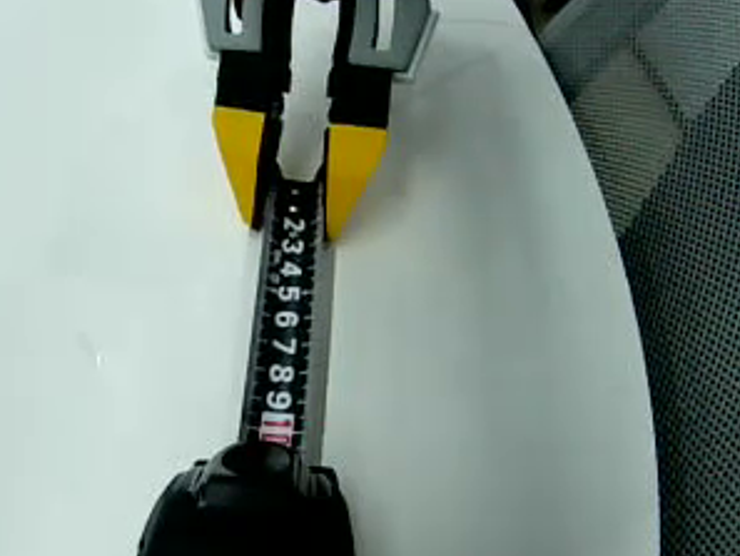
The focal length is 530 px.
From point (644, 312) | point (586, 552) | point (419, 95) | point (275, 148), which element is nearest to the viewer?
point (586, 552)

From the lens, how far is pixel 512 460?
180 millimetres

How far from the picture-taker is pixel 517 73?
11.81 inches

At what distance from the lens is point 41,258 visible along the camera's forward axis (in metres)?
0.196

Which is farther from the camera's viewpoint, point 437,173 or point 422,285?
point 437,173

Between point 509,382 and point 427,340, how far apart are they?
1.42 inches

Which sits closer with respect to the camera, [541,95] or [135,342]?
[135,342]

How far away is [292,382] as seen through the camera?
18.1 cm

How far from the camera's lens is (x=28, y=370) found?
170 mm

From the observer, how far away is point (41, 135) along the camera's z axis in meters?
0.234

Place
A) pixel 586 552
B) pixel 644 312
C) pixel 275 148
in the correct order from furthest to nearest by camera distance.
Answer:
pixel 644 312 > pixel 275 148 > pixel 586 552

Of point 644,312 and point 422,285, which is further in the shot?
point 644,312

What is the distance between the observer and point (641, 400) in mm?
201

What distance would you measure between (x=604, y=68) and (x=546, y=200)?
0.413 feet

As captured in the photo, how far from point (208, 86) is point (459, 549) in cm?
24.7

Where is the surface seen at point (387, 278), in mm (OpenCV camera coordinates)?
(7, 0, 211)

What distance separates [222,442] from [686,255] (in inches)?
8.84

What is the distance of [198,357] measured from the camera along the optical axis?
18.3cm

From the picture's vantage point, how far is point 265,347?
0.612ft

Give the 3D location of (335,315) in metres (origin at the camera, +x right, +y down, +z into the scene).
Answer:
(-0.013, 0.014, 0.199)

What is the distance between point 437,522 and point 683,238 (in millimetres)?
179

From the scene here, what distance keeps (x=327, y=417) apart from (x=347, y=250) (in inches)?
2.75

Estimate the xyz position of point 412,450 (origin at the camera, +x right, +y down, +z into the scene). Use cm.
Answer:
(1.6, 5.9, 17.7)
